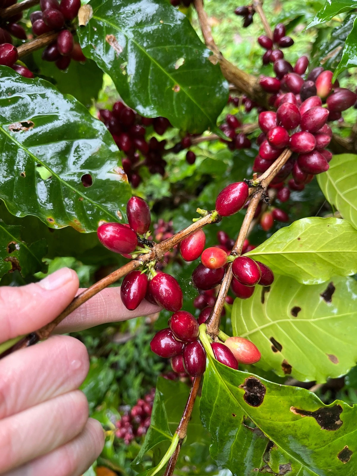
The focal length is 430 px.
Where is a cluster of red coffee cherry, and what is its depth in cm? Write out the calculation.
Pixel: (135, 419)
Edge pixels: (122, 439), (154, 389)
Apparent span = sqrt((154 - 122)^2 + (439 - 389)^2) = 59 px
True span: about 5.9 cm
Depth = focal length * true span / apparent span = 430 * 5.9 / 59 = 43.0 cm
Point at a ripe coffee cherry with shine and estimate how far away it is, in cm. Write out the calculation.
Pixel: (133, 289)
Edge pixels: (128, 309), (138, 271)
Apparent span = sqrt((138 - 128)^2 + (309 - 271)^2) = 39 px
True span: about 1.4 cm
Depth = focal length * true span / apparent span = 430 * 1.4 / 39 = 15.4 cm
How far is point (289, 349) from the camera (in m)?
0.20
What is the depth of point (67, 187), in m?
0.18
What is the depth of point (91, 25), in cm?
20.5
